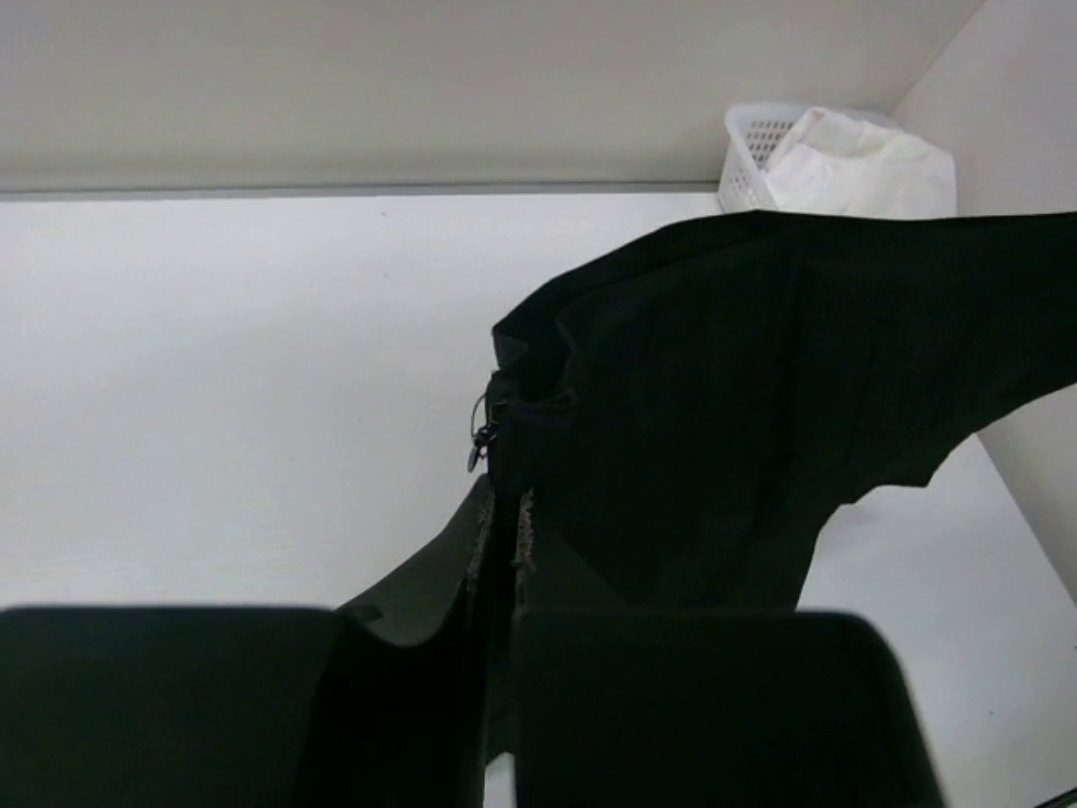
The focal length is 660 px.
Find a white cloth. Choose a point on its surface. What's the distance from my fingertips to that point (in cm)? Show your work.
Where the fingertips would meet: pixel (511, 484), depth ≈ 14.9 cm
White cloth: pixel (835, 164), depth ≈ 79.7 cm
Forward = object depth - fingertip depth = 79.7 - 14.9 = 64.8 cm
Right of the fingertips ≈ 36.7 cm
Down from the fingertips ≈ -31.5 cm
Total distance = √(forward² + right² + down²) = √(64.8² + 36.7² + (-31.5)²) = 80.9 cm
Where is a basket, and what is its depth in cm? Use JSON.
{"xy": [758, 127], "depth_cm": 76.7}
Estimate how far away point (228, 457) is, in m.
0.525
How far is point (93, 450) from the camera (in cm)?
50.3
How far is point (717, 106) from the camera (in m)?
0.738
